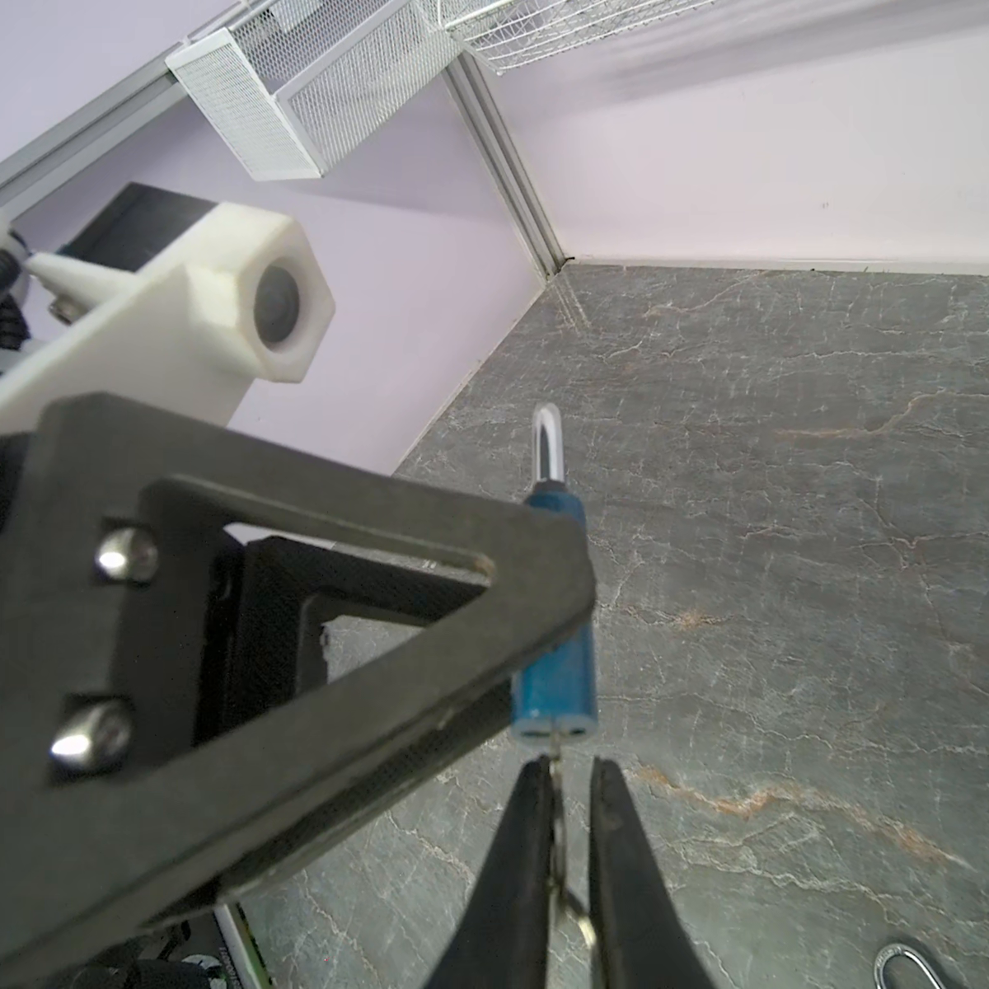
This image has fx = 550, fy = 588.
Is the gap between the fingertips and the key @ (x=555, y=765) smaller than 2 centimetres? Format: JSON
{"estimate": true}
